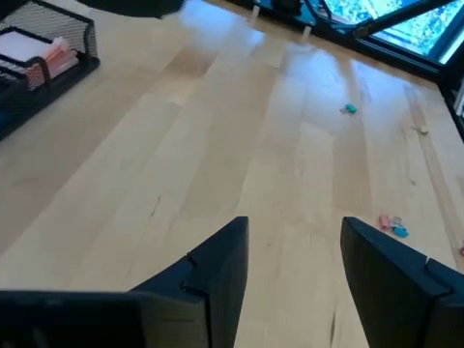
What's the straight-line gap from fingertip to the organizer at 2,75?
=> The Euclidean distance from the gripper fingertips to the organizer at 2,75 is 30.2 cm.
